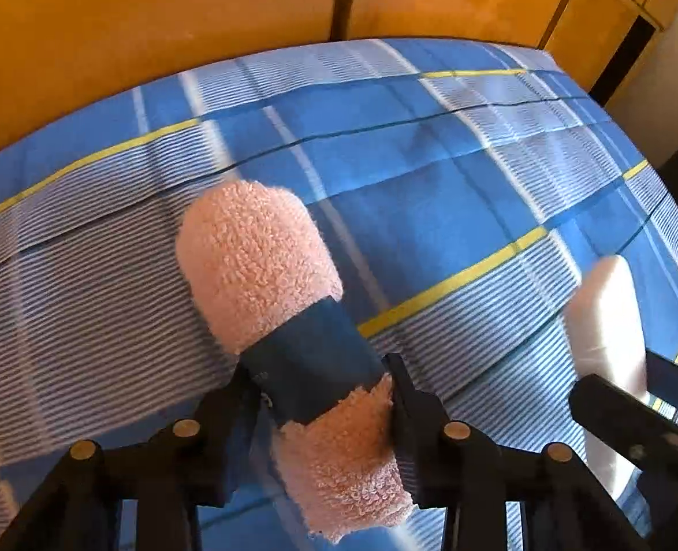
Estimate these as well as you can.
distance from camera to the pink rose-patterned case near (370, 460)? I can't see the pink rose-patterned case here.
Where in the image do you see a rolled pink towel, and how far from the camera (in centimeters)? (265, 269), 10.7 centimetres
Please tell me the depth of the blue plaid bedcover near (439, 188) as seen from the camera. ~20.3 centimetres
